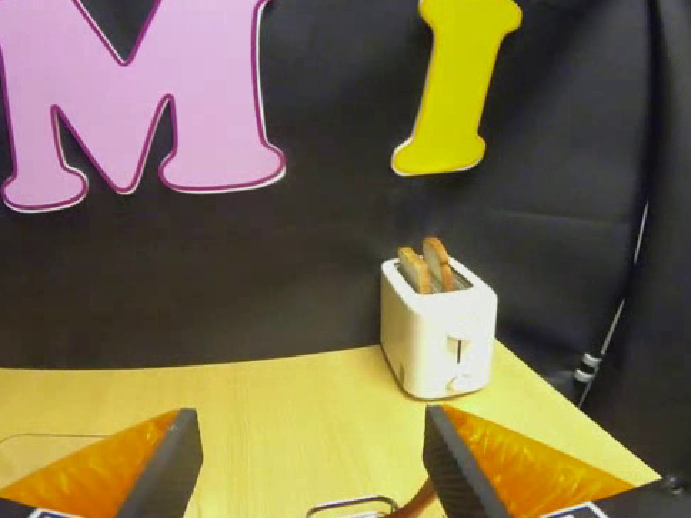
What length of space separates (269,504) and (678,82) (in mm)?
869

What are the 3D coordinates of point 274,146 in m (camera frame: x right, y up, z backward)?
(-0.084, 0.155, -0.534)

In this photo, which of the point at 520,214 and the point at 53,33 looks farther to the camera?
the point at 520,214

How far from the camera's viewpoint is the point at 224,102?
18.85 inches

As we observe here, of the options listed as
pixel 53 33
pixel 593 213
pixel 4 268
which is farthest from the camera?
pixel 593 213

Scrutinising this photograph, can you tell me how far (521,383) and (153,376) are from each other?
0.560 metres

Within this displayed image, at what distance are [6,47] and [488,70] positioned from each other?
0.624 meters

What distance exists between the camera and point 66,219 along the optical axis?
0.499 metres

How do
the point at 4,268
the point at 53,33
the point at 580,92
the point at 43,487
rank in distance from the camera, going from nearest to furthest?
the point at 43,487
the point at 53,33
the point at 4,268
the point at 580,92

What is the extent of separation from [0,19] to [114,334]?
52.2 cm

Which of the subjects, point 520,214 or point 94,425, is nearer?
point 94,425

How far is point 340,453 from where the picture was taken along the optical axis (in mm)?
509

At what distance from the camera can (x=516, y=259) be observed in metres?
0.720

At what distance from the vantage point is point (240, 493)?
17.27 inches

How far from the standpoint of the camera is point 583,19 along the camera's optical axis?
0.566 meters

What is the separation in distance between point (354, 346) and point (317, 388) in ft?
0.440

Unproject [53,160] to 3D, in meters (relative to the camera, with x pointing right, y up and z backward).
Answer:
(-0.340, 0.125, -0.446)

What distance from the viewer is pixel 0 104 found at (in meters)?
0.390

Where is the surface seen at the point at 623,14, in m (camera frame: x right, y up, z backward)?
(0.487, 0.443, -0.562)

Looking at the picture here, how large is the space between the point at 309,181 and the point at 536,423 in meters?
0.468

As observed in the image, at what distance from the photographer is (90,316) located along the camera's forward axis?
1.946ft

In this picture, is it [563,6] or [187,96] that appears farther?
[563,6]

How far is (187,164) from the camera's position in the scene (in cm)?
50.5
